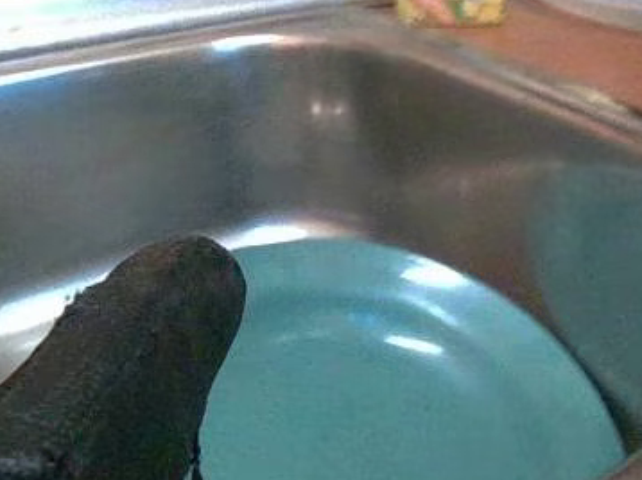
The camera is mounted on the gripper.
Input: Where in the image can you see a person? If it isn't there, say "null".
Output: null
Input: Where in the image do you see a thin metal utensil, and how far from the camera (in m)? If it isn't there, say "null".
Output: null
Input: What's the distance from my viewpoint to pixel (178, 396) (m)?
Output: roughly 0.083m
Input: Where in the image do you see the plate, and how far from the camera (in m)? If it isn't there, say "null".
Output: (379, 425), 0.324m
